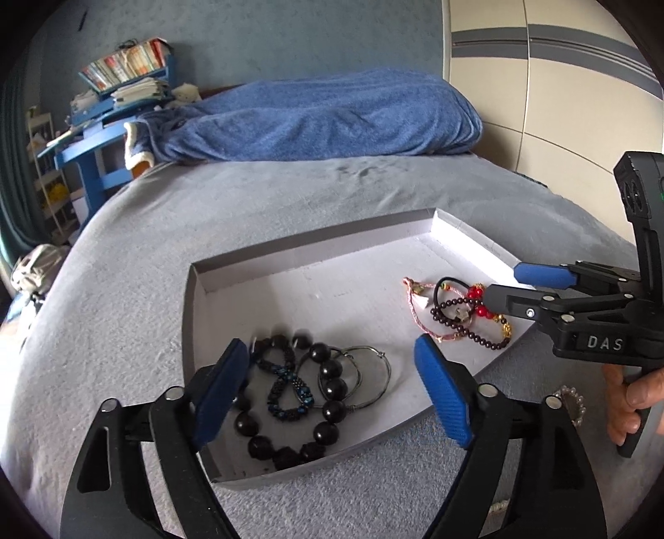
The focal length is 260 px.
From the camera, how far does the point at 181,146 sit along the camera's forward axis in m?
0.67

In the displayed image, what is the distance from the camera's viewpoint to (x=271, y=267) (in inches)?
9.72

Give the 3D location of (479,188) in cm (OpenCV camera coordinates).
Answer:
(36.6, -21.5, 53.5)

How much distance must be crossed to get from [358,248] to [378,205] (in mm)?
162

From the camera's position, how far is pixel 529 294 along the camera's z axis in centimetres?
11.9

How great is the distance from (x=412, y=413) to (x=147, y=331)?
0.747 ft

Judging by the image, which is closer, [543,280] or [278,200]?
[543,280]

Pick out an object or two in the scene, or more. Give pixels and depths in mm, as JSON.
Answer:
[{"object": "grey bedspread", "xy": [125, 311], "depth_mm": 201}]

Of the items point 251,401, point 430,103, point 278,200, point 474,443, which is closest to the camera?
point 474,443

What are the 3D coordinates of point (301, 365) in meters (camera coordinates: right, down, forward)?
(-0.021, 0.063, 0.169)

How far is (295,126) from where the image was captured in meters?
0.75

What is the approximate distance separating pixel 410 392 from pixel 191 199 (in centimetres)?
51.6

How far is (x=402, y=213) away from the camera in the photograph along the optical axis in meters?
0.28

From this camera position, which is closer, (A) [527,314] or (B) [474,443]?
(B) [474,443]

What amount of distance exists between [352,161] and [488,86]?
1360 millimetres

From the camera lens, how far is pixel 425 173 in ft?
1.96

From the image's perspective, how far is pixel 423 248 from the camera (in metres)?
0.28

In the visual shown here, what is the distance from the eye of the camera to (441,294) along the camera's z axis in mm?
224
